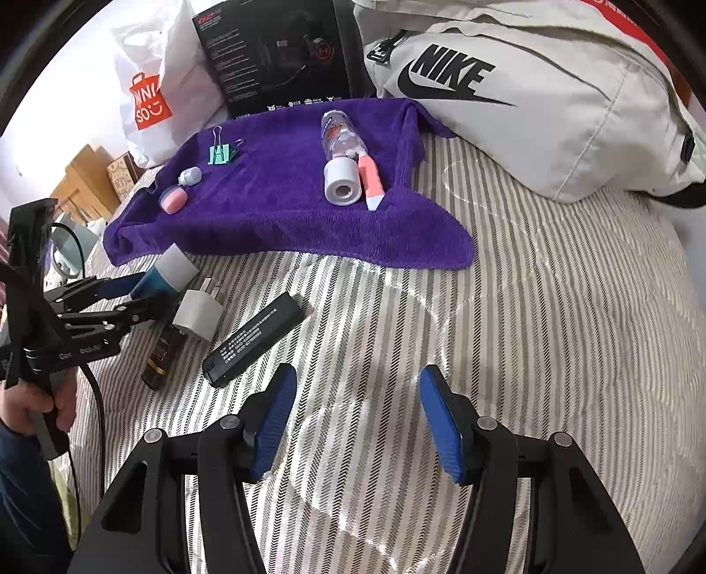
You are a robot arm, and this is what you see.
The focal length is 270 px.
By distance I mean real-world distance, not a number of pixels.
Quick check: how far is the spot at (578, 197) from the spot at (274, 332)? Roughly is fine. 28 centimetres
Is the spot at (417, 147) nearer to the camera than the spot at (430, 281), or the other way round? the spot at (430, 281)
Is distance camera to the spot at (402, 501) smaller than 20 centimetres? yes
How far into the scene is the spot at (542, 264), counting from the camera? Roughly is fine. 16 centimetres
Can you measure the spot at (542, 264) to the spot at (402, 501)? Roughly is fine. 18 centimetres
